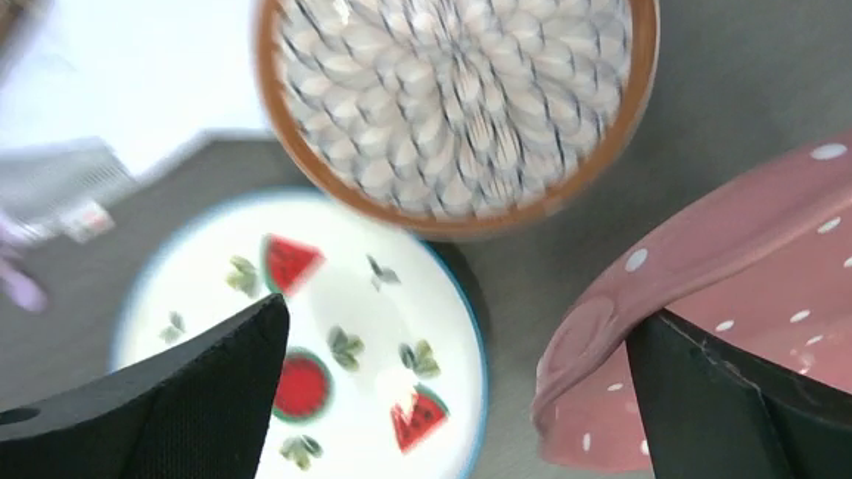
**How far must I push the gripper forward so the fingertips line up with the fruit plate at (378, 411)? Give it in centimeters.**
5 centimeters

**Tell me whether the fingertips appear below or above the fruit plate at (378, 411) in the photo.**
above

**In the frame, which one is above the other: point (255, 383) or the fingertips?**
the fingertips

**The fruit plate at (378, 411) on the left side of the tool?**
yes

